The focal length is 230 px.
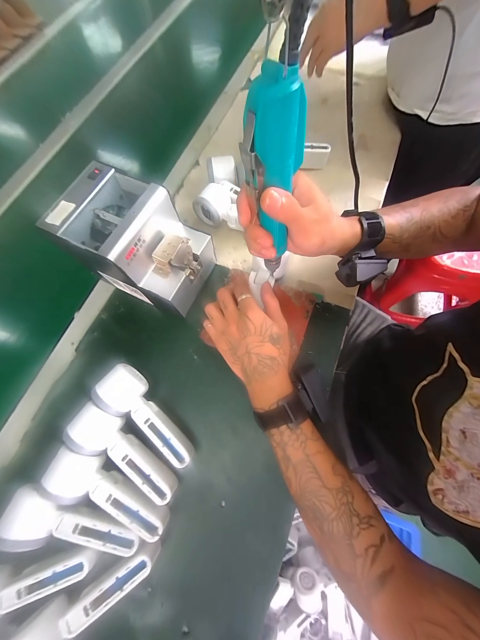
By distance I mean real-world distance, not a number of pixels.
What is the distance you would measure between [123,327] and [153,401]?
0.135 meters

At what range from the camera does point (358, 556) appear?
0.220 meters

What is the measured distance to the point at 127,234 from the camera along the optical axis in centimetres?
27.8

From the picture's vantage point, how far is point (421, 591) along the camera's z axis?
19.7 cm

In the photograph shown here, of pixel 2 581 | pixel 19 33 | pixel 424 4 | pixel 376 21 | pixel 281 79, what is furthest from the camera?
pixel 19 33

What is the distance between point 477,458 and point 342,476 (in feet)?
0.397

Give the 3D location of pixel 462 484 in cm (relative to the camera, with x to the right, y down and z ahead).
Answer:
(19.9, 14.6, 20.2)

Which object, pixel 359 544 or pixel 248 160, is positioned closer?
pixel 248 160

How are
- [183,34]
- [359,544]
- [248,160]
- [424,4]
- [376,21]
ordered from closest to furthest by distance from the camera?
[248,160], [359,544], [424,4], [376,21], [183,34]

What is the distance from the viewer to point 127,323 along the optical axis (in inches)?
15.44

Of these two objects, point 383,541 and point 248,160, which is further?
point 383,541

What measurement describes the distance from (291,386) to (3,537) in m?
0.358

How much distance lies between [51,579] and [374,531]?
0.352 metres

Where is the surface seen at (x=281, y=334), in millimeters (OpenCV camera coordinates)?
(53, 18, 288)

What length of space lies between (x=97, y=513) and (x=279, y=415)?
0.840 feet

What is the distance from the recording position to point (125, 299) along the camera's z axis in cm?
40.3

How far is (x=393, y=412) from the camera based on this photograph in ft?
1.232

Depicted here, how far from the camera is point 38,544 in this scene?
260mm

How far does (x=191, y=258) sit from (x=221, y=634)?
18.29 inches

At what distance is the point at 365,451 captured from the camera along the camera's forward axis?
378mm

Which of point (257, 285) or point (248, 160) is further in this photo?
point (257, 285)

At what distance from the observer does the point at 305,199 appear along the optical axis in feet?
0.745

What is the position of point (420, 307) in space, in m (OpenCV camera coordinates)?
(0.875, -0.062, 1.094)
